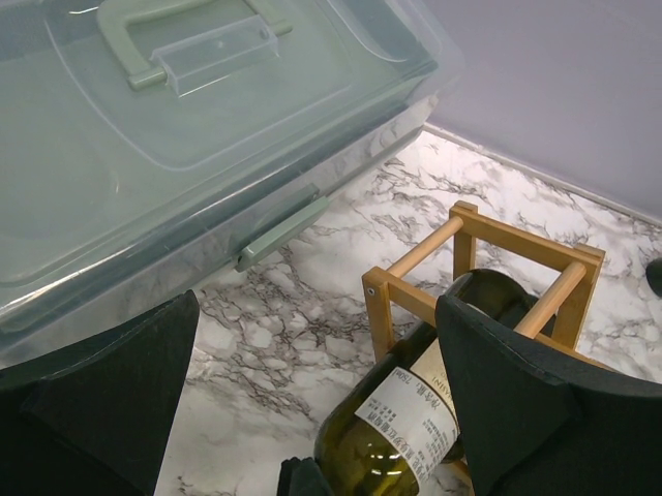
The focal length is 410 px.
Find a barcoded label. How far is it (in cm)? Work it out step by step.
Position in the image: (405, 410)
Opposite edges: (379, 384), (443, 456)
Span in the image = √((443 − 379)² + (456 − 384)²) = 96 px
True span ≈ 5.9 cm
Distance from the camera = focal length × true span ÷ span in the image = 410 × 5.9 ÷ 96 = 25.2 cm
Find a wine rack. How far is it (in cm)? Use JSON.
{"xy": [462, 227], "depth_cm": 36.3}
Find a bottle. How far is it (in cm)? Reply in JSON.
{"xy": [383, 441], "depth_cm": 24.4}
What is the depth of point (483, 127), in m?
0.607
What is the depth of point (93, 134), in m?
0.214
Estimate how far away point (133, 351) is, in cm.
10.3
